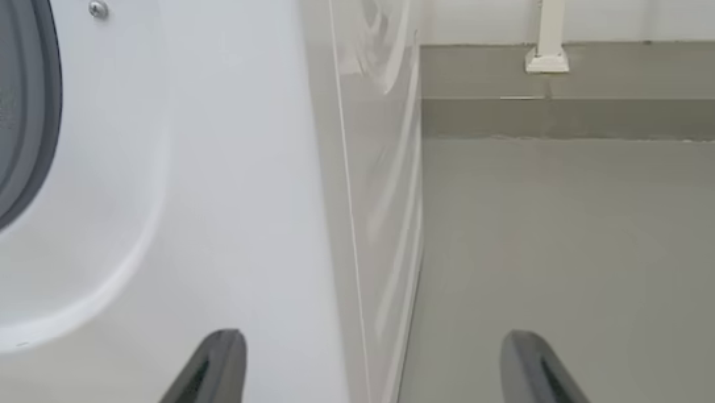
The distance from the camera to the surface at [167, 275] is 0.377 m.
The scene depth at the surface at [4, 373] is 0.456 m.
From the viewpoint of this photo, the surface at [282, 171] is 0.328 m away.
Of the two, the surface at [231, 364] and the surface at [229, 306], the farther is the surface at [229, 306].
Comparing how far the surface at [682, 347] and the surface at [221, 160] are from the camera, the farther is the surface at [682, 347].
Straight-line distance, the surface at [221, 160] to the surface at [682, 347]: 0.618 m.
A string stretched from the surface at [4, 373] to the surface at [167, 275] would measure 0.187 m.
